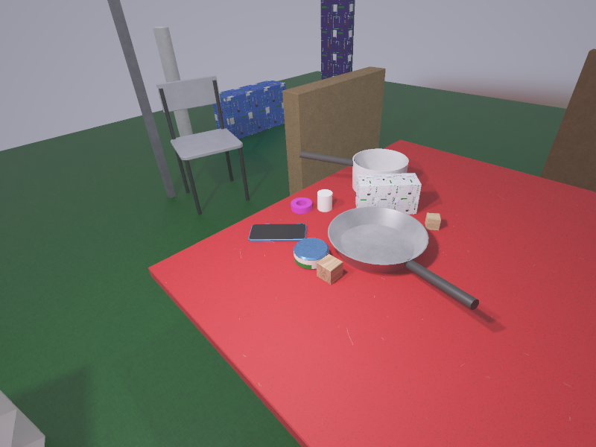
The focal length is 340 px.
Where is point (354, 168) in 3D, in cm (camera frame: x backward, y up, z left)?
(-105.9, 16.9, -17.6)

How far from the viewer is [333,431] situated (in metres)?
0.511

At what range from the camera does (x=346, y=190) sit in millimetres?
1109

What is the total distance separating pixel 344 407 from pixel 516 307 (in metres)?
0.410

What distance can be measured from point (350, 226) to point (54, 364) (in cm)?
152.2

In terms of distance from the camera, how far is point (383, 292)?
2.413ft

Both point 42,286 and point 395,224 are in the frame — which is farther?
point 42,286

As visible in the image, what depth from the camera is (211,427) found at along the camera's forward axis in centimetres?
128.9

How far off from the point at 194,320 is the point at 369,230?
0.490 meters

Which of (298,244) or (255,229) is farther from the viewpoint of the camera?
(255,229)

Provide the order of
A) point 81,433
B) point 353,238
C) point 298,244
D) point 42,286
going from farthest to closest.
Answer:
point 42,286 > point 81,433 > point 353,238 > point 298,244

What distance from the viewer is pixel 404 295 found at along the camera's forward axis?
726mm

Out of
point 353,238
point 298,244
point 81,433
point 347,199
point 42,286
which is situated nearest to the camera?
point 298,244

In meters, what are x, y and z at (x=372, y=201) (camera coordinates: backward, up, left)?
(-0.956, 0.061, -0.207)

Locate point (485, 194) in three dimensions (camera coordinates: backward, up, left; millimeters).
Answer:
(-1044, 87, -571)

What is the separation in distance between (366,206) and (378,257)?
171mm

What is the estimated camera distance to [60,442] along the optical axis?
1269 millimetres

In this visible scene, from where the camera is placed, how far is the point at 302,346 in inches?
25.01

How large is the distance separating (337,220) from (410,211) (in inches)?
8.95

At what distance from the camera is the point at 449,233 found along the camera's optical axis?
894 mm

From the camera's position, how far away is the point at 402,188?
0.931m

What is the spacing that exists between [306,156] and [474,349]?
0.696 meters

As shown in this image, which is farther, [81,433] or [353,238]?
[81,433]
